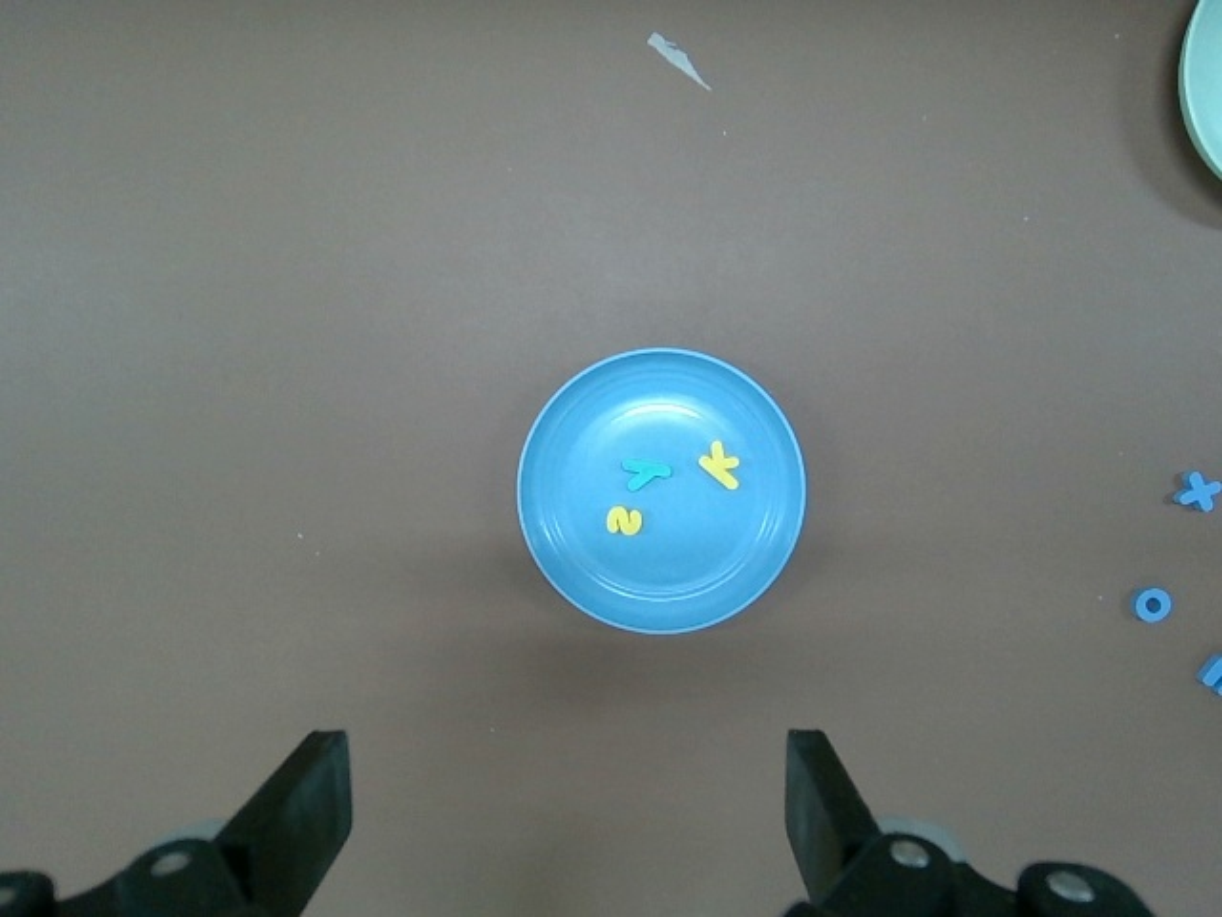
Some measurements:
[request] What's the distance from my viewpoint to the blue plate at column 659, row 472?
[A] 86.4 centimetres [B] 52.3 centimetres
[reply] B
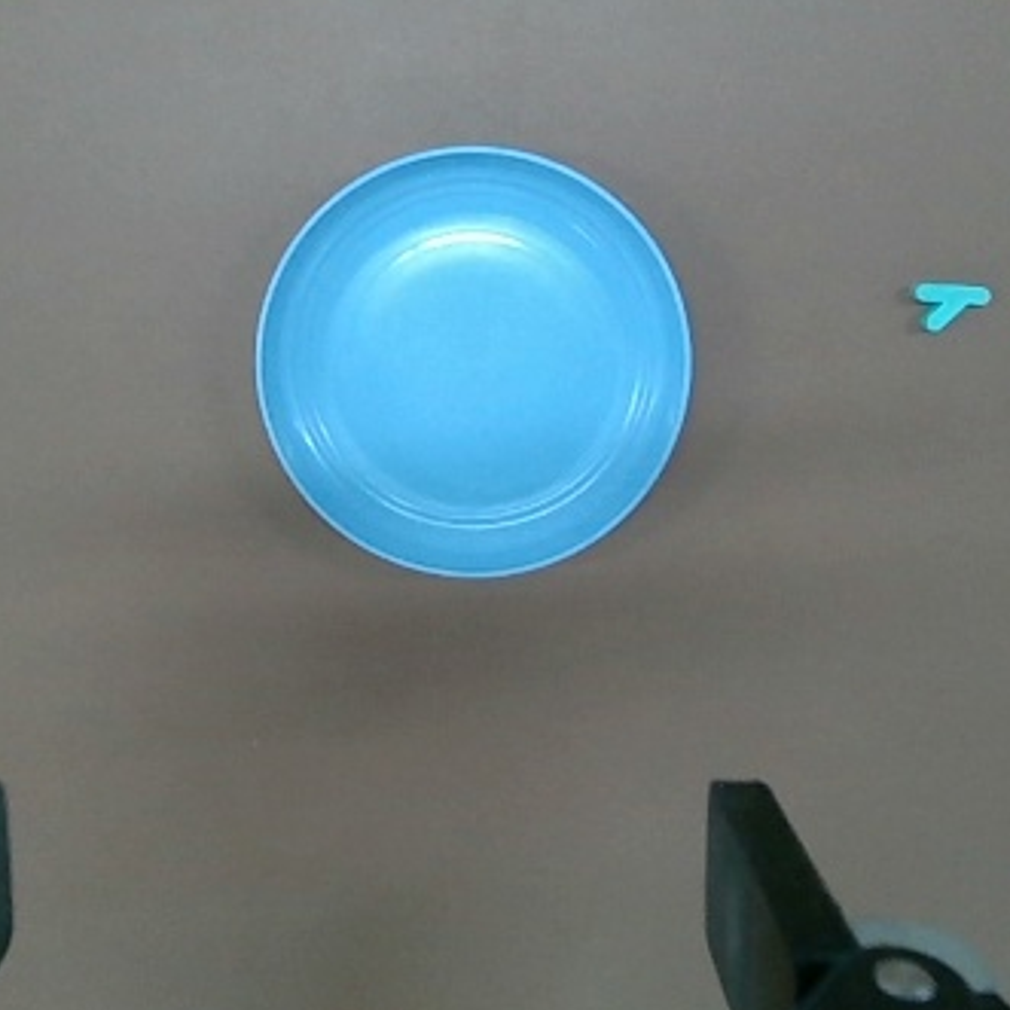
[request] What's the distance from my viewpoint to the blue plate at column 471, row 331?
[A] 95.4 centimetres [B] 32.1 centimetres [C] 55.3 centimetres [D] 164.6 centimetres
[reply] C
